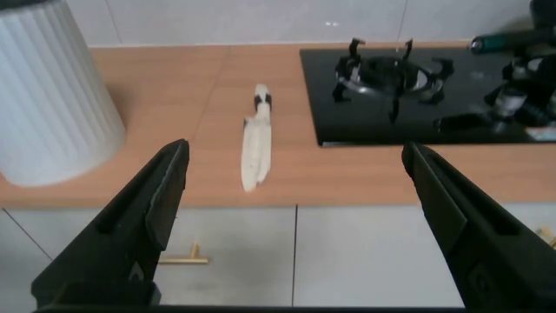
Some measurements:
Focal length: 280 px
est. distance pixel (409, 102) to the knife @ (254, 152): 30 centimetres
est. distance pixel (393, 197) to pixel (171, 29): 76 centimetres
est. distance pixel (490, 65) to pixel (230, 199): 63 centimetres
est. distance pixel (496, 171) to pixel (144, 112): 53 centimetres
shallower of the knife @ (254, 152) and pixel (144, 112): the knife @ (254, 152)
